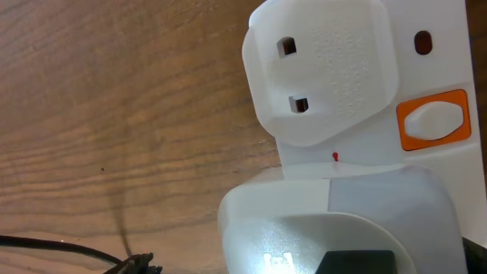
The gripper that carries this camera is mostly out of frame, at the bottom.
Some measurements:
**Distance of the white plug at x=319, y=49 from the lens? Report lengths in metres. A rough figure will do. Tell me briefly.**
0.09 metres, roughly.

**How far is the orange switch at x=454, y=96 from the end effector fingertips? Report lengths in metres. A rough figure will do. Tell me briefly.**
About 0.07 metres from the orange switch at x=454, y=96.

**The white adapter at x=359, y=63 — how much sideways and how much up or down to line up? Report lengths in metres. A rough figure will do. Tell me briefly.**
About 0.02 metres right and 0.06 metres up.

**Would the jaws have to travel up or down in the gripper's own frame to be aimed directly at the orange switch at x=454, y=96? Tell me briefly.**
Move the gripper up.

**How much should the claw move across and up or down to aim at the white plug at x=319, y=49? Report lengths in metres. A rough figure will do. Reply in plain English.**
Needs 0.01 metres right and 0.06 metres up to point at the white plug at x=319, y=49.

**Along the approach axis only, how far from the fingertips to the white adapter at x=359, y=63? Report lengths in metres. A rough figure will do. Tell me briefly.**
0.02 metres or so.

